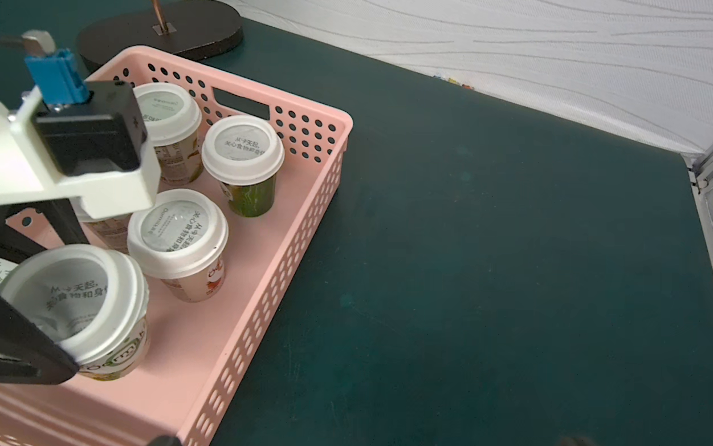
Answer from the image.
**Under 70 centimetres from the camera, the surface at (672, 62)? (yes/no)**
Yes.

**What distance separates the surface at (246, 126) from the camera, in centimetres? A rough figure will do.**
The camera is 38 centimetres from the surface at (246, 126).

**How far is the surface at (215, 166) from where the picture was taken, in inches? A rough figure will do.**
Roughly 14 inches from the viewpoint.

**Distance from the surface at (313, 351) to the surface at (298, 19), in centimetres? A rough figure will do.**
I get 51 centimetres.

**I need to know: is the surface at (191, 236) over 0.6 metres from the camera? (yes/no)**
No.

